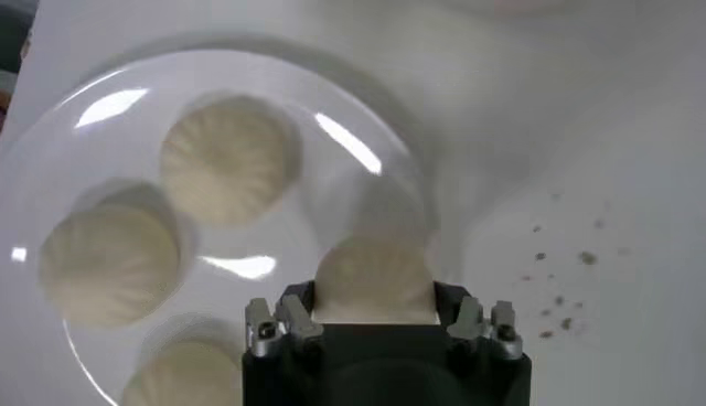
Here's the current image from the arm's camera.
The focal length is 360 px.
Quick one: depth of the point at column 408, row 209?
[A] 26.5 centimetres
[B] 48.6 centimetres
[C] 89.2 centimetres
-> [A]
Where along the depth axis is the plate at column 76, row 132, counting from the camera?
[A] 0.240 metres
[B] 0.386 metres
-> [A]
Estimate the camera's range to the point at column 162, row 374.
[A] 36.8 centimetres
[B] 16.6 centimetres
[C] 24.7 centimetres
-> [C]
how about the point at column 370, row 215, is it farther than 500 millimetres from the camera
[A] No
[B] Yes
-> [A]
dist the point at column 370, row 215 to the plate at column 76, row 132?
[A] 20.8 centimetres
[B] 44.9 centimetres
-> [A]
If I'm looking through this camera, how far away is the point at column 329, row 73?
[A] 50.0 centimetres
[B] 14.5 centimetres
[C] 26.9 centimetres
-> [C]
